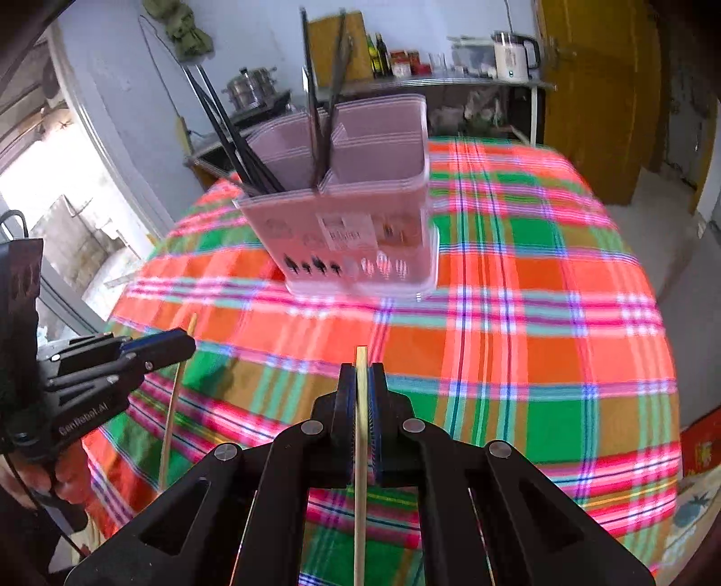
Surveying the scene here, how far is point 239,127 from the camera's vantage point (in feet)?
3.443

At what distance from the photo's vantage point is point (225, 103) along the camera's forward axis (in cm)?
124.4

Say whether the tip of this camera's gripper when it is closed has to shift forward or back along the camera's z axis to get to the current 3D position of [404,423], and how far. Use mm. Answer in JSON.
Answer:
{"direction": "back", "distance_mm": 48}

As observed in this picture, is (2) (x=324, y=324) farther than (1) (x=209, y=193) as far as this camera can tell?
No

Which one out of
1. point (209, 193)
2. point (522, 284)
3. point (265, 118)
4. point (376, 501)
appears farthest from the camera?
point (265, 118)

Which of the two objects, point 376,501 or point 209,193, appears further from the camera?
point 209,193

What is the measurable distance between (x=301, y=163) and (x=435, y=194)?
6.62 inches

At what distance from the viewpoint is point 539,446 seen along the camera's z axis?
0.132 metres

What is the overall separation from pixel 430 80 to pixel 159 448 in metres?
1.374

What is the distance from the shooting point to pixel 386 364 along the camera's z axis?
20.1cm

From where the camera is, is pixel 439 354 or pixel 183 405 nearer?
pixel 439 354

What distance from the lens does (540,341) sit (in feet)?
0.571

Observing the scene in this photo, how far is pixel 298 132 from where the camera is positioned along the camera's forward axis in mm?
216

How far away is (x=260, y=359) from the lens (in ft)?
0.751

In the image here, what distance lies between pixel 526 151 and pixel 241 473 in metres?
0.542

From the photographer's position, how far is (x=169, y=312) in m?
0.300

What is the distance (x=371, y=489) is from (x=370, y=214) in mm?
178

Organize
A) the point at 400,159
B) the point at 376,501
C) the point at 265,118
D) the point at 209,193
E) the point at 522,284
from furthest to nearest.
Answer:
1. the point at 265,118
2. the point at 209,193
3. the point at 522,284
4. the point at 400,159
5. the point at 376,501

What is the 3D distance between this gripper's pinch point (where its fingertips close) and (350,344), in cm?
8.9

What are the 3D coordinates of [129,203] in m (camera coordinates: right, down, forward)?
(-1.141, -0.497, 0.962)

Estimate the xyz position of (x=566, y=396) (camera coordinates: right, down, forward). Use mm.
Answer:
(144, 65, 143)

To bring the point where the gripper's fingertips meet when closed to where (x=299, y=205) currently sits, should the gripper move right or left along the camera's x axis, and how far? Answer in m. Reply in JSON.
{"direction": "left", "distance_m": 0.041}

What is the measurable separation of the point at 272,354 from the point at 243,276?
0.117 metres

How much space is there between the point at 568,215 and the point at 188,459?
45.3 centimetres

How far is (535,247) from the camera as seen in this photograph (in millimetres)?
224

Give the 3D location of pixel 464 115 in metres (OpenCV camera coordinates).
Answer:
(0.566, -0.998, 1.155)

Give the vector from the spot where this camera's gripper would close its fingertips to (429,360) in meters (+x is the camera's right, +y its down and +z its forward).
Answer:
(0.050, 0.005, 0.065)
